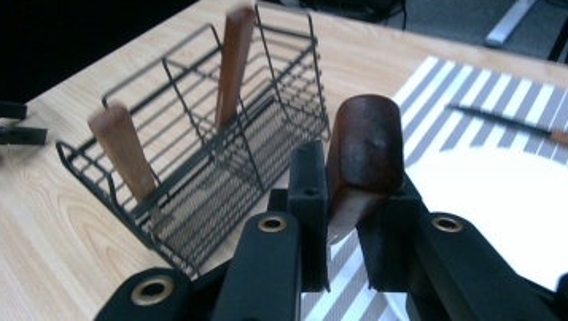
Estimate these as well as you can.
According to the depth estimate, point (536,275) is 0.25 m from the camera.
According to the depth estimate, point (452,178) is 0.31 m from the camera.
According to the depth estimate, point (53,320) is 0.31 m from the camera.
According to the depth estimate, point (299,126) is 0.41 m from the camera.
